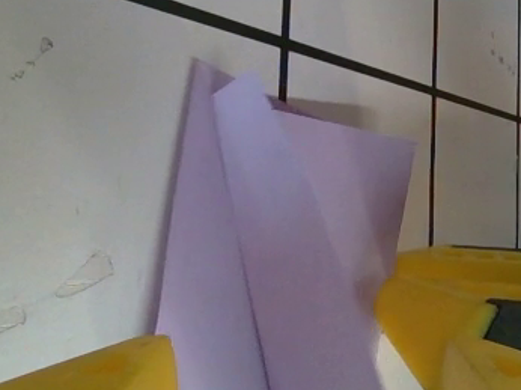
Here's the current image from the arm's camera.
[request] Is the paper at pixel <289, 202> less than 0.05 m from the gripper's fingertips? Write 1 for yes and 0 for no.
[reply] 0
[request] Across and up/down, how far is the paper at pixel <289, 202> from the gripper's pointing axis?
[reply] left by 0.005 m, down by 0.022 m
